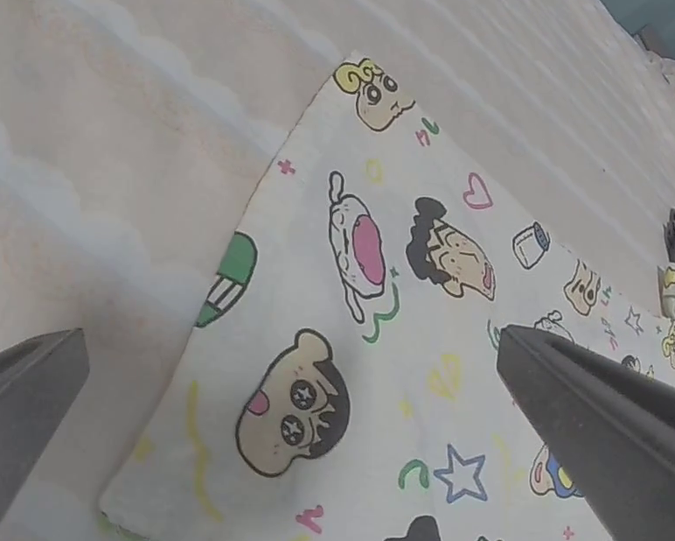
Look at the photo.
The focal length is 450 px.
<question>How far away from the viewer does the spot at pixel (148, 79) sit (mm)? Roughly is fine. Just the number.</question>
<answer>154</answer>
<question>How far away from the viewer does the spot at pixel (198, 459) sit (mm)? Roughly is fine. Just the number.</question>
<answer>134</answer>
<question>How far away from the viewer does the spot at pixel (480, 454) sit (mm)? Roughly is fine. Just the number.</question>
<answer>204</answer>
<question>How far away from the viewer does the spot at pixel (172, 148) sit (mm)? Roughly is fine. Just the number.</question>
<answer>155</answer>
